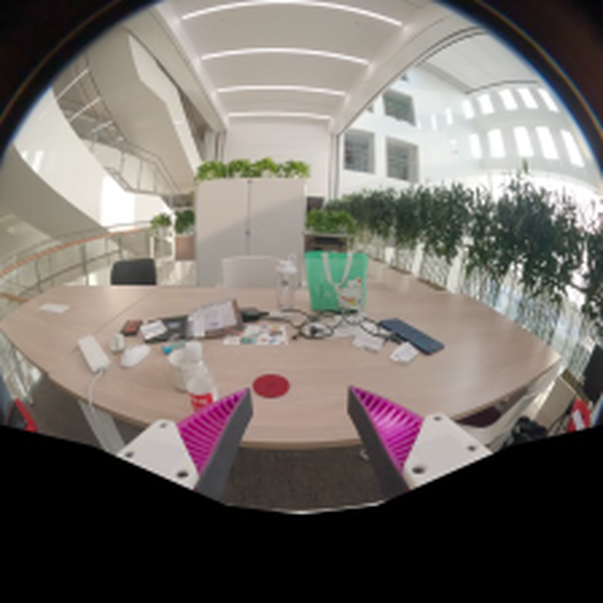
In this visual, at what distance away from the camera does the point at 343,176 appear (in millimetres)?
5689

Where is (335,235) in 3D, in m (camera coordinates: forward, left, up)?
(3.070, -0.433, 0.868)

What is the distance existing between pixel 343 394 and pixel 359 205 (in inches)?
173.67

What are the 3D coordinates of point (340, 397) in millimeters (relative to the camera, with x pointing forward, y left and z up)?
(498, -85, -220)

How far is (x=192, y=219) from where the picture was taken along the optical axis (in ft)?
10.258

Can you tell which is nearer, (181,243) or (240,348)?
(240,348)

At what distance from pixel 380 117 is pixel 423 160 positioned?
6.094 ft

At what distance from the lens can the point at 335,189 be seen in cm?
584.8

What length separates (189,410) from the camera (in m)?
0.410

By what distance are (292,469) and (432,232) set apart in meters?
2.998

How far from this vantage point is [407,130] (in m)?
4.571

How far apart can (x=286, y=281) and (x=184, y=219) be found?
9.947ft

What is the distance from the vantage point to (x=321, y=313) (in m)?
0.965

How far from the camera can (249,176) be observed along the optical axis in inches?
111.26

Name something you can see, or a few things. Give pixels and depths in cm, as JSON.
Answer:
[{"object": "pink cup", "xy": [176, 370], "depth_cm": 44.6}, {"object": "tabletop", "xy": [297, 378], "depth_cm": 56.3}, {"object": "red disc", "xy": [270, 386], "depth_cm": 52.4}, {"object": "green container", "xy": [329, 278], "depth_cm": 95.3}]

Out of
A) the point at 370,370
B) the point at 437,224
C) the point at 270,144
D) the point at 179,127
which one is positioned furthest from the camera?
the point at 270,144

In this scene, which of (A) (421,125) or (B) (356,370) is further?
(A) (421,125)

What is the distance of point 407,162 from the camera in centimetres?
504.2
